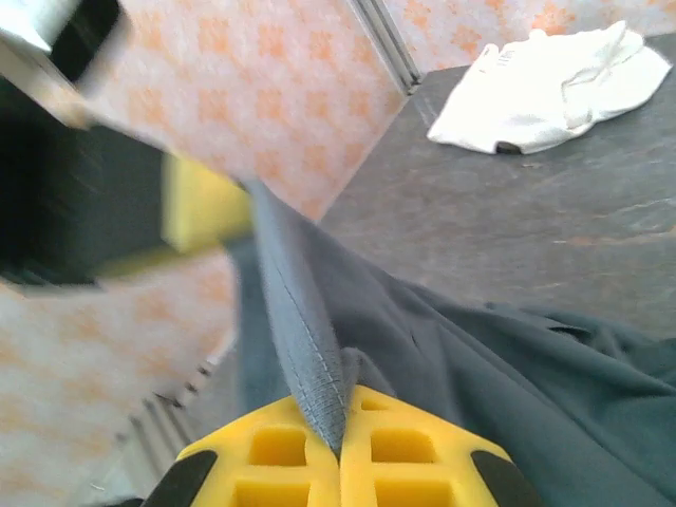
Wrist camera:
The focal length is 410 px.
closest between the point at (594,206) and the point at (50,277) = point at (50,277)
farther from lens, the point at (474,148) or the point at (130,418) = point at (130,418)
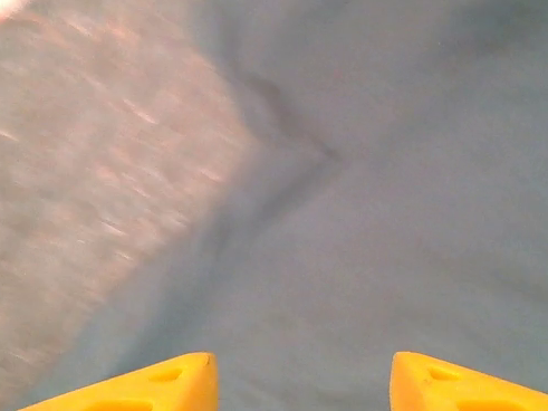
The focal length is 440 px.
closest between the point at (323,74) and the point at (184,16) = point at (323,74)
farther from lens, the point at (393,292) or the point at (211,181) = point at (211,181)
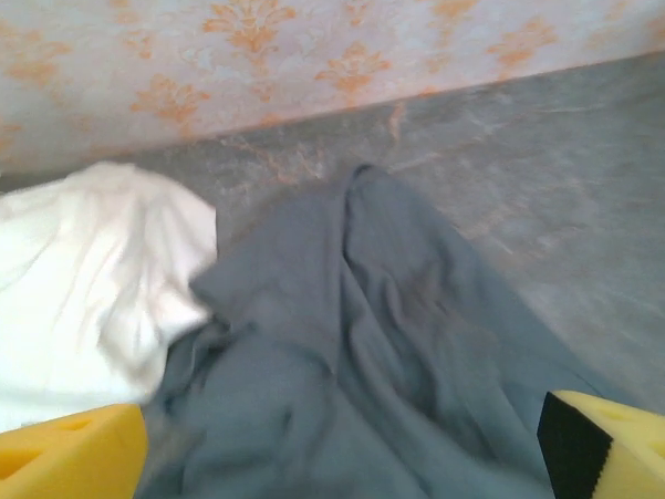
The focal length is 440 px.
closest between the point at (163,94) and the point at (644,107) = point at (163,94)
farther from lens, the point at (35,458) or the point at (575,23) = point at (575,23)
